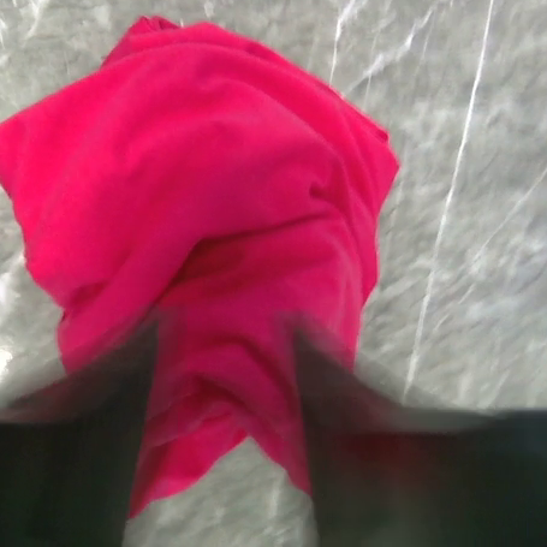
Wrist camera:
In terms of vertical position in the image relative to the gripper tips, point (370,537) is further down.
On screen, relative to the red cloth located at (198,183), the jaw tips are lower.
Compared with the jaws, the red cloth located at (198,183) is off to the left.
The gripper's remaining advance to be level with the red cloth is 6.4 cm.
